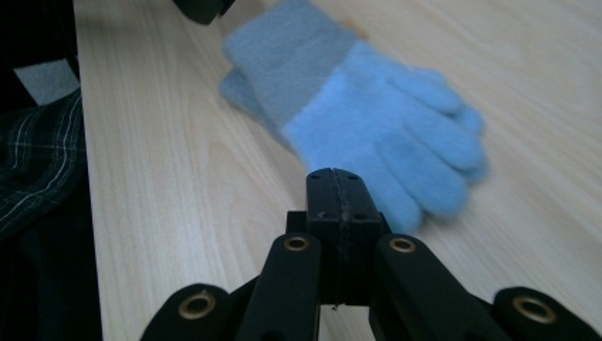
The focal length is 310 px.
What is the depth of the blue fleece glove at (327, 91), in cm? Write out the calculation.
Real span ≈ 12.9 cm
Edge pixels: (238, 30), (466, 187)
Apparent span = √((466 − 238)² + (187 − 30)²) = 277 px
Depth = focal length × real span ÷ apparent span = 310 × 12.9 ÷ 277 = 14.4 cm
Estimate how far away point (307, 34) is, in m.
0.154
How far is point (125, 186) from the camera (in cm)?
16.2
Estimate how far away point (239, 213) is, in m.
0.143
